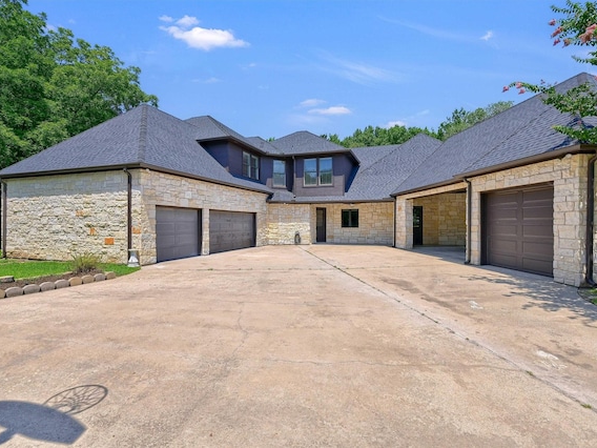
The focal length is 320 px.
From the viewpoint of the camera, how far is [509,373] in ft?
11.4

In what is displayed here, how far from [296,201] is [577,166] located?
1511cm

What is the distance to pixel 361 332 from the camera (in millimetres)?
4743

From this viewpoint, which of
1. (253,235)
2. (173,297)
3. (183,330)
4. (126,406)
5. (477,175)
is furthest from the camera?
(253,235)

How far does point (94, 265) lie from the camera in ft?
32.3

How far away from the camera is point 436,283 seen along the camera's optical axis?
8495 mm

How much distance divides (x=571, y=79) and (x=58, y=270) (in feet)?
61.6

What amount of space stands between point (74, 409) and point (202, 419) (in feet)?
3.86

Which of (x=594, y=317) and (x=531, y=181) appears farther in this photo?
(x=531, y=181)

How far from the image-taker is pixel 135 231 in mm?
11670

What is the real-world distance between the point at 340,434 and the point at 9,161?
81.8ft

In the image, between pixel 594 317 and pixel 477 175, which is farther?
pixel 477 175

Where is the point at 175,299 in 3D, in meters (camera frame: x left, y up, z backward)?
(2.67, -1.62, -6.89)

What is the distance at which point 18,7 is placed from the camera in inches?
859

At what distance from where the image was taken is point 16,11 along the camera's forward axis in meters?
21.5

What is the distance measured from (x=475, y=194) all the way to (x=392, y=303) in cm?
739

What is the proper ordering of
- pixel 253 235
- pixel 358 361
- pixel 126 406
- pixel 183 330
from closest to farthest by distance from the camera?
1. pixel 126 406
2. pixel 358 361
3. pixel 183 330
4. pixel 253 235

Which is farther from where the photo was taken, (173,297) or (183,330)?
(173,297)

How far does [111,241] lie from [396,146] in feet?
68.7

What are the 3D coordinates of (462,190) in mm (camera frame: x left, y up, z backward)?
(-7610, 1532, -14691)

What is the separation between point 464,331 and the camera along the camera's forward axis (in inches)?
188

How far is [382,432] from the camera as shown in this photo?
8.17 ft

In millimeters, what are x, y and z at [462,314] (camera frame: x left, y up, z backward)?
(-2939, -1623, -5673)
